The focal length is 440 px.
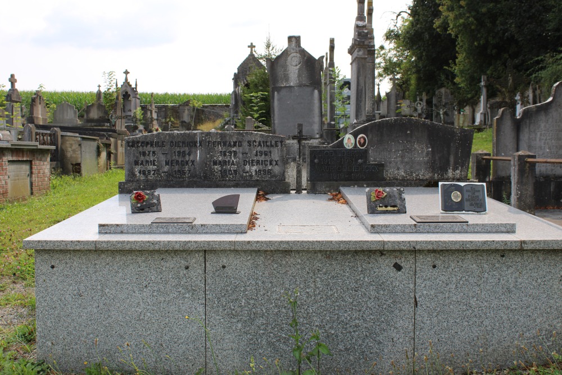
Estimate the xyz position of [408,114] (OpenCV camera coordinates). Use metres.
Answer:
(8.70, -4.97, 30.27)

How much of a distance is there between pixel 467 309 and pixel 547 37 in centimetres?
2167

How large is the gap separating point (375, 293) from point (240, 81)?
83.9ft

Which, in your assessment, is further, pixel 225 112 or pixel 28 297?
pixel 225 112

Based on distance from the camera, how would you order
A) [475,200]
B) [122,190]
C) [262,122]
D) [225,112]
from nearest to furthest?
[475,200]
[122,190]
[262,122]
[225,112]

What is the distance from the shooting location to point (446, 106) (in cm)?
3003

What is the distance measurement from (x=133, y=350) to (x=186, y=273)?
2.26 feet

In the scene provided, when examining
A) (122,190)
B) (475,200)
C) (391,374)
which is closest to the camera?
(391,374)

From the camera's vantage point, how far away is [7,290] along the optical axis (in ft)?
15.5

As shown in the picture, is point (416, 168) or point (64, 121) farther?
point (64, 121)

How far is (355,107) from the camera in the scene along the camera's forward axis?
44.5 ft

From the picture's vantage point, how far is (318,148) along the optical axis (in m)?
5.91

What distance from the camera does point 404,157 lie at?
611 cm

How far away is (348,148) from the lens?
19.5 ft

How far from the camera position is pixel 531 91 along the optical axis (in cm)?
2100

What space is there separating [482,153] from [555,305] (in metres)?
5.25

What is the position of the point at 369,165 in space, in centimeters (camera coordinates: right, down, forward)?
(119, -29, 597)

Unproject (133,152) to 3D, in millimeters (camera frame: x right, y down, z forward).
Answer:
(-1896, -455, 5715)

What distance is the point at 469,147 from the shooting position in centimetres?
614

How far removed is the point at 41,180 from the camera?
10.0 m

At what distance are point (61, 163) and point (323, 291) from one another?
1196 centimetres

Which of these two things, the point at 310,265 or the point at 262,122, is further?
the point at 262,122

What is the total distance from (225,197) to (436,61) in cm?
2851
